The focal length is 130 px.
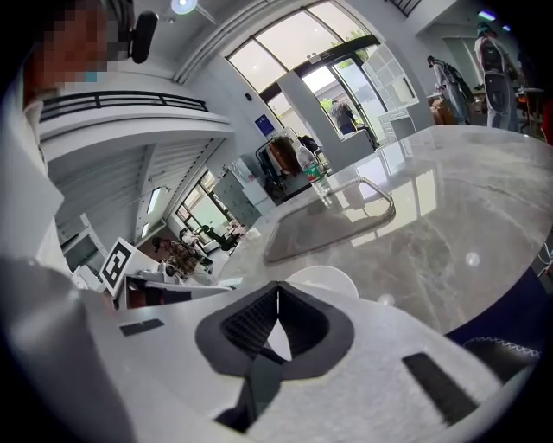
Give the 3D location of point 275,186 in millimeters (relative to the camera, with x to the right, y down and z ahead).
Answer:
(-81, -689, 2994)

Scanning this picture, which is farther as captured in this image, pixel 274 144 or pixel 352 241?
pixel 274 144

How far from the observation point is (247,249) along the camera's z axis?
0.52 m

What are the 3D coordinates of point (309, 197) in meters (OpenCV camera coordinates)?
(0.138, -0.081, 0.564)

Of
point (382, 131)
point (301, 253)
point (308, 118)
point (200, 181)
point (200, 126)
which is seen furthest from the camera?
point (200, 181)

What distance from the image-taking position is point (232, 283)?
36.7 cm

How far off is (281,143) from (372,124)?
231.7 centimetres

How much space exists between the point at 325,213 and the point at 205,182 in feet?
15.34

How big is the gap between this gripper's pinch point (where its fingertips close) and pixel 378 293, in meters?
0.15

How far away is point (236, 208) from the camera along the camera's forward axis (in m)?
3.54

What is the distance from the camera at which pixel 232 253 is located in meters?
0.58

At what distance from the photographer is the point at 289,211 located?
0.56m

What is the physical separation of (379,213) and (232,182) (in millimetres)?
3363

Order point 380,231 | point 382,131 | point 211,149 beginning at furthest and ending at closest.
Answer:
point 211,149
point 382,131
point 380,231

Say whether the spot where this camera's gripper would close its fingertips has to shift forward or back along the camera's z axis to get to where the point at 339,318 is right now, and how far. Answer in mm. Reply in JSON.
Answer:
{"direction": "back", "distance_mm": 55}

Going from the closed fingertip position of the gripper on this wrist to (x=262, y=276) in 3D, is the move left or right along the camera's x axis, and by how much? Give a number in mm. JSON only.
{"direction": "left", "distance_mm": 35}

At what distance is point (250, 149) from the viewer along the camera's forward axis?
3.06 m

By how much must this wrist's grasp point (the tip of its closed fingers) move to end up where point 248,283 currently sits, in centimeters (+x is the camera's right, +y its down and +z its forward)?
(-7.5, 12.9, 21.7)

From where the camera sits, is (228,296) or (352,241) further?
(352,241)

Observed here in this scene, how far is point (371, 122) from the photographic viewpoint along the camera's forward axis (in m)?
2.32

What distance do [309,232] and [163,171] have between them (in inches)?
150.46

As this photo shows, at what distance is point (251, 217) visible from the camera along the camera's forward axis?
3564 mm

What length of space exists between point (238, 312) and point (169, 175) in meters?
4.26

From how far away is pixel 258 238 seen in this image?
54.0cm

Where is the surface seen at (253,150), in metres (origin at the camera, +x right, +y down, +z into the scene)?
(-0.635, -1.644, 3.066)

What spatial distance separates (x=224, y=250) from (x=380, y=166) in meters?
3.48

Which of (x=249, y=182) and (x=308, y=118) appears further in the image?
(x=249, y=182)
